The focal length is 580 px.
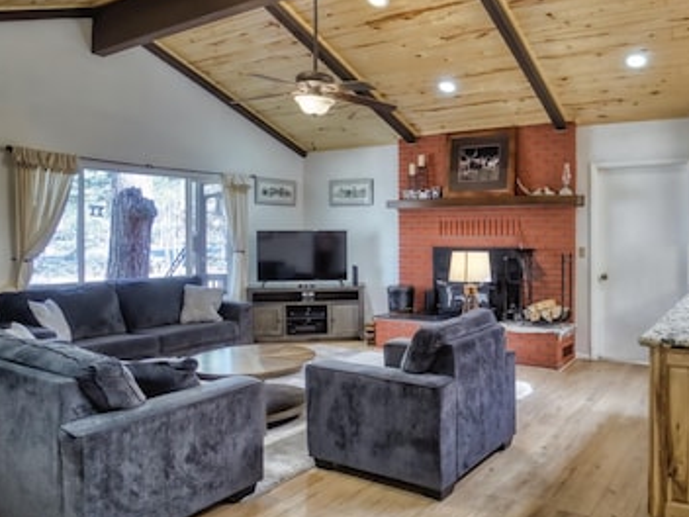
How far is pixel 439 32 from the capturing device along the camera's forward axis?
5129 millimetres

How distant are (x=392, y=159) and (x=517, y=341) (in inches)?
120

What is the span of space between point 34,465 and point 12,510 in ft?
1.17

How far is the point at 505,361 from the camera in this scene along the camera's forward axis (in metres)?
3.63

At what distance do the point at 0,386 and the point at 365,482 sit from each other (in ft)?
6.03

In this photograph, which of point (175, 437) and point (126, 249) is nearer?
point (175, 437)

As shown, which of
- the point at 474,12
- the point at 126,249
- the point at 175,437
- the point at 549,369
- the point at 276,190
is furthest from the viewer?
the point at 276,190

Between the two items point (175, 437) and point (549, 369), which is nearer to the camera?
point (175, 437)

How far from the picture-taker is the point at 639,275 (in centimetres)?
570

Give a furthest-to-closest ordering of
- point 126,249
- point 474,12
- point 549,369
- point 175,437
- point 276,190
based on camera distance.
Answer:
point 276,190 > point 126,249 > point 549,369 > point 474,12 > point 175,437

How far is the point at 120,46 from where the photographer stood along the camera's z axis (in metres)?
5.94

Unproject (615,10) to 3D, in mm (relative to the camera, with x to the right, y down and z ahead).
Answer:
(2114, -1942, 4178)

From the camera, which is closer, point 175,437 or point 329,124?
point 175,437

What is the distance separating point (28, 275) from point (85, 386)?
365cm

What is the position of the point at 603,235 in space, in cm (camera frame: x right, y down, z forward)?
(283, -24, 593)

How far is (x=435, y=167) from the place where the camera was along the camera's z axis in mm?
7209

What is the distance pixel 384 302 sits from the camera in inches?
311

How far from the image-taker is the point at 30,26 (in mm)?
5899

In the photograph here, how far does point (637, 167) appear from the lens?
5657 mm

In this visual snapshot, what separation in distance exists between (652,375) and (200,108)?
6207 mm

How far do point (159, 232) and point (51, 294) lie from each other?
1.65 m

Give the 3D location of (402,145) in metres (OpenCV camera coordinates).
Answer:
(0.78, -1.47, 7.50)

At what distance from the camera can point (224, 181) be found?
754 cm
